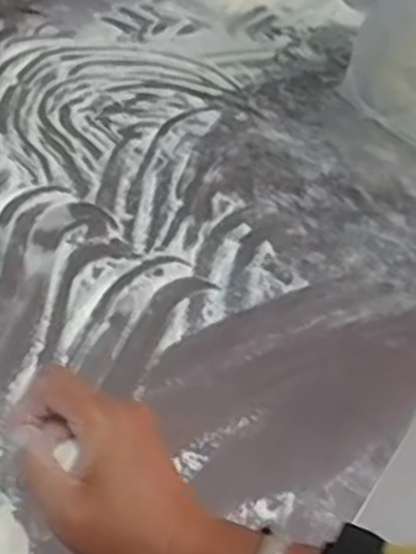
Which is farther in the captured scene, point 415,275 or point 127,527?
point 415,275

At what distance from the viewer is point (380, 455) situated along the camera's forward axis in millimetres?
553

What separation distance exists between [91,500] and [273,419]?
0.754 ft

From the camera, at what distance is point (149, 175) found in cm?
76.1

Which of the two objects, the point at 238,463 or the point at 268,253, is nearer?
the point at 238,463

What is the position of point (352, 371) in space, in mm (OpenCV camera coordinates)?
(107, 71, 613)

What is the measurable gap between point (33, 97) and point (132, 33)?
0.21 meters

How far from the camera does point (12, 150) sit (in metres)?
0.76

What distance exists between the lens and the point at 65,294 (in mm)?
627

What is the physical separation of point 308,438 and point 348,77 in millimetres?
514

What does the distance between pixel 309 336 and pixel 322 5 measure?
0.66m

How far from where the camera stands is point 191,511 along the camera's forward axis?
0.37m

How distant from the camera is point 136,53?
953 mm

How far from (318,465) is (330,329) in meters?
0.13

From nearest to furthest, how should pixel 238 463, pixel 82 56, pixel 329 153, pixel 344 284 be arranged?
pixel 238 463
pixel 344 284
pixel 329 153
pixel 82 56

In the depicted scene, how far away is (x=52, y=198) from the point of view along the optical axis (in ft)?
2.34

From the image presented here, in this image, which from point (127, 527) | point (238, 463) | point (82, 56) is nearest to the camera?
point (127, 527)

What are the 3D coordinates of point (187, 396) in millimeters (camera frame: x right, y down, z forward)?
(-15, 84, 564)

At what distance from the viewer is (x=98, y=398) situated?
0.37 metres

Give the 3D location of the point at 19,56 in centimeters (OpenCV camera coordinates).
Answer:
(-21.1, -24.6, 89.5)

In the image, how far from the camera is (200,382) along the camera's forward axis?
0.58 metres

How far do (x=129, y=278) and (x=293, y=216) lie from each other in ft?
0.60

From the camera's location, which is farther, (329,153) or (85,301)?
(329,153)
